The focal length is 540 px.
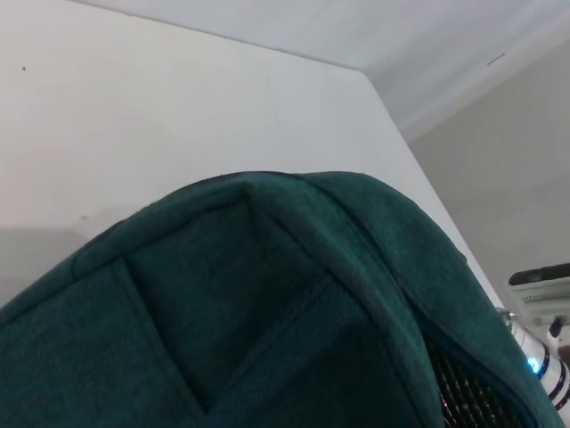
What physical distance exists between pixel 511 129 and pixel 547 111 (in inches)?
3.64

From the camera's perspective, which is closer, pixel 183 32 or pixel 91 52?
pixel 91 52

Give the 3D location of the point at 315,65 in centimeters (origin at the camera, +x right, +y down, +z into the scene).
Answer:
(4.9, -20.3, 73.1)

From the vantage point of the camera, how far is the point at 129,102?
0.41m

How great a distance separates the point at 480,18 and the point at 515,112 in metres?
0.63

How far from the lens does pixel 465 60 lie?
3.504ft

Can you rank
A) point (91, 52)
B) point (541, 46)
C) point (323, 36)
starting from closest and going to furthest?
1. point (91, 52)
2. point (323, 36)
3. point (541, 46)

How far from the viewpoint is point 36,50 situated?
1.192 feet

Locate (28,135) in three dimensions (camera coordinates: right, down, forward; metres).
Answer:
(-0.149, -0.048, 0.325)

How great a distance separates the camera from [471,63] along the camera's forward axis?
3.674 ft

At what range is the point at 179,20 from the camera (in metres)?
0.50

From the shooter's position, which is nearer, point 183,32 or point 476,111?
point 183,32

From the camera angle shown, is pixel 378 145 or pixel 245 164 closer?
pixel 245 164

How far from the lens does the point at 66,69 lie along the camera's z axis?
375 millimetres

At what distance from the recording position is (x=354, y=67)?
82.6 centimetres

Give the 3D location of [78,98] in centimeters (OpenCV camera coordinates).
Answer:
(-13.6, -8.0, 37.1)

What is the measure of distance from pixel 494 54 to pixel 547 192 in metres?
0.47

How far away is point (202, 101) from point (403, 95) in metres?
0.71

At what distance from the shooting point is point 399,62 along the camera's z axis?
90.0 centimetres

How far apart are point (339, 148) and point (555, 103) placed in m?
0.97

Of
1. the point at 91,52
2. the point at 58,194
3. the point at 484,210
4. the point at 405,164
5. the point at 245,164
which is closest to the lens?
the point at 58,194

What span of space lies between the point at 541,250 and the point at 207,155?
1274 mm

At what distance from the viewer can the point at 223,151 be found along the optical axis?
1.552 feet
